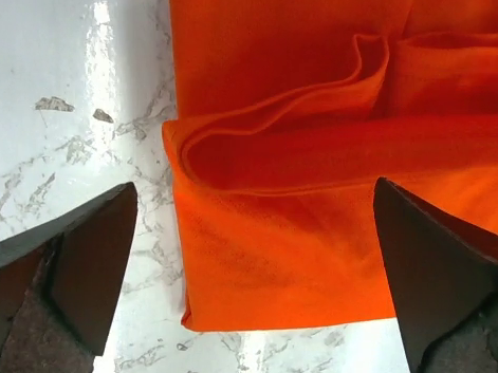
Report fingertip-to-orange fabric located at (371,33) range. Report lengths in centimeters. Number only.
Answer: 8.7
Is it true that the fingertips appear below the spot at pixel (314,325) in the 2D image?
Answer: no
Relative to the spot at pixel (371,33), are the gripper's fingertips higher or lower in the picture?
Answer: lower
